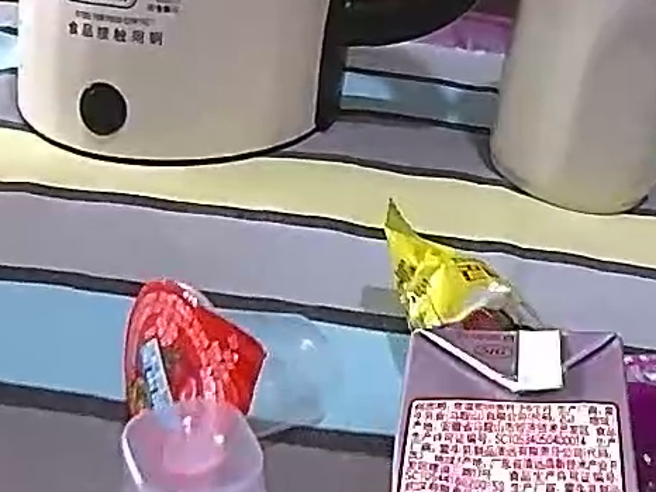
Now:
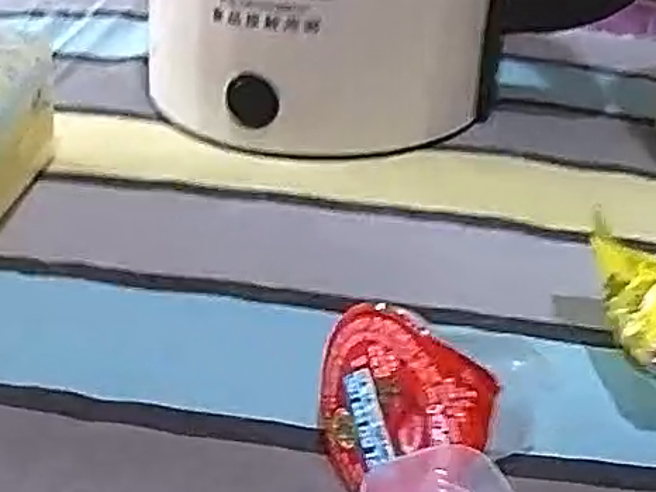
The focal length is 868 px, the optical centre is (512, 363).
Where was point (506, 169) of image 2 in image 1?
[337, 174]
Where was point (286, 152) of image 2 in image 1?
[133, 158]
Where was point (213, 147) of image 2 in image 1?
[68, 152]
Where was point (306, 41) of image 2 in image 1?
[150, 52]
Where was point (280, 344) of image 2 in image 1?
[100, 326]
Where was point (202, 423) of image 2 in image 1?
[26, 396]
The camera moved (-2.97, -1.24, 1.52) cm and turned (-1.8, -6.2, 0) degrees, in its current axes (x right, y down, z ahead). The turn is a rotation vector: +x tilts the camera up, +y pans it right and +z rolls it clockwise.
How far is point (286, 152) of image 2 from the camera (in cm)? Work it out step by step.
Same point in image 1: (133, 158)
Lens distortion: too large to triangulate
Estimated depth ~ 29.5 cm
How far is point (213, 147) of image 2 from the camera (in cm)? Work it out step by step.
Same point in image 1: (68, 152)
Lens distortion: too large to triangulate
Estimated depth ~ 29.3 cm
